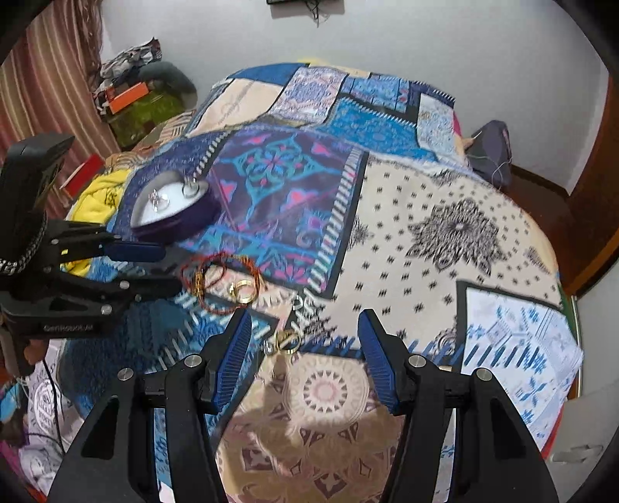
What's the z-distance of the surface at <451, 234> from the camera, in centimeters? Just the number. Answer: 17.5
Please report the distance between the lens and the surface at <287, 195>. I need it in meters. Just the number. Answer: 0.250
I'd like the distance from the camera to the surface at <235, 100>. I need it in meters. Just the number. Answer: 0.561
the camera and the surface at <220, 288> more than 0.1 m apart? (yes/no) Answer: yes
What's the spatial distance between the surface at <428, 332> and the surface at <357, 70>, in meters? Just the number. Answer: 0.834
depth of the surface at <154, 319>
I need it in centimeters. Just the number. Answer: 17.5
